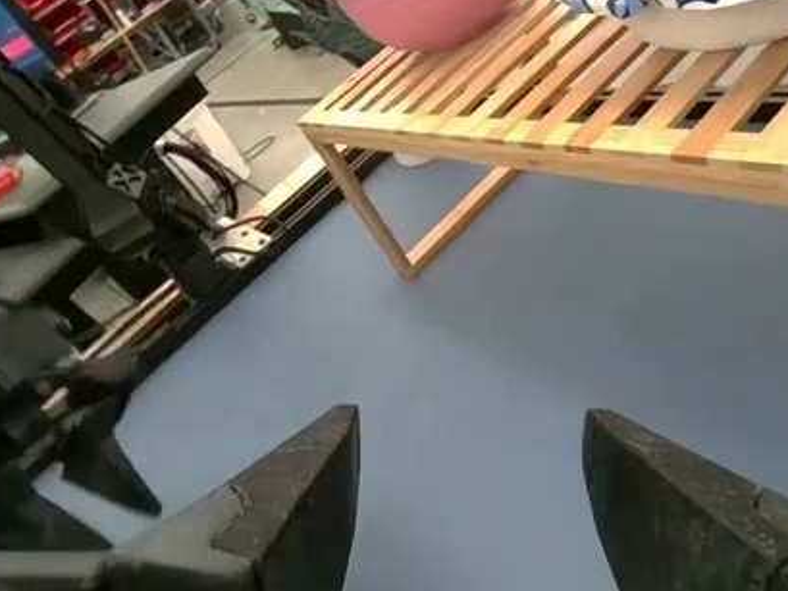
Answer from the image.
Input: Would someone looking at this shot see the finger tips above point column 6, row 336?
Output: No.
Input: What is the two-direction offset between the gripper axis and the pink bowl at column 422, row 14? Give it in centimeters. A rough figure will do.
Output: It's 1cm left and 11cm up in the gripper's frame.
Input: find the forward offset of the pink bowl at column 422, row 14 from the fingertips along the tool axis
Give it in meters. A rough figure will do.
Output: Estimated 0.36m.
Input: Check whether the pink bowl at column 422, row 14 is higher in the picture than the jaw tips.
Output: Yes.
